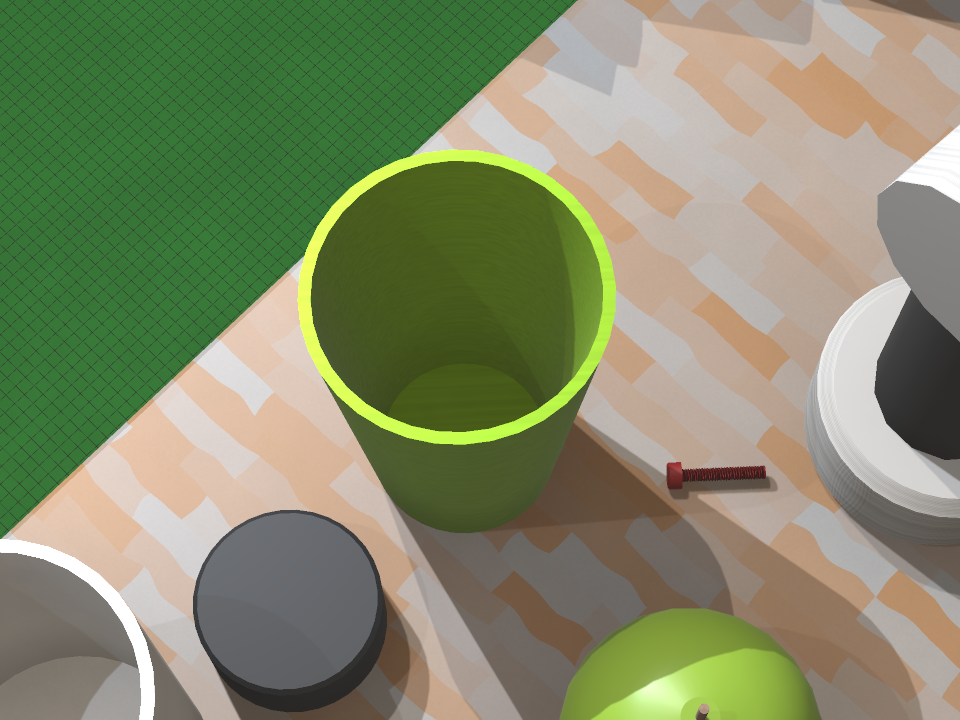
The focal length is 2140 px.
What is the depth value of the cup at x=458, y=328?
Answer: 59.2 centimetres
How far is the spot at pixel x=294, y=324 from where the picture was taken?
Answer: 62.1 centimetres
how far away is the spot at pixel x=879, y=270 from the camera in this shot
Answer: 62.5 centimetres
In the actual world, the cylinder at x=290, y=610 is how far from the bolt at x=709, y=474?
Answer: 12.4 centimetres
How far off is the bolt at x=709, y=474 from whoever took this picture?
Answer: 59.8 centimetres
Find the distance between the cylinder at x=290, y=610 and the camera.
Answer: 56.5 centimetres
